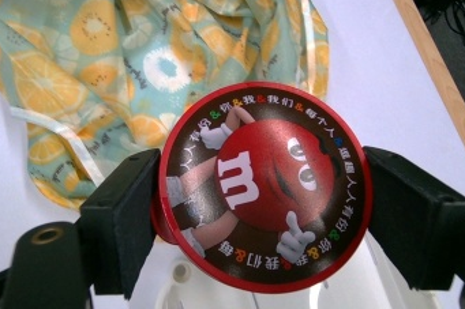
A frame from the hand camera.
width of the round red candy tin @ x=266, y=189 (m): 0.064
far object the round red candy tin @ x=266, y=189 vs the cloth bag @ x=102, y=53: cloth bag
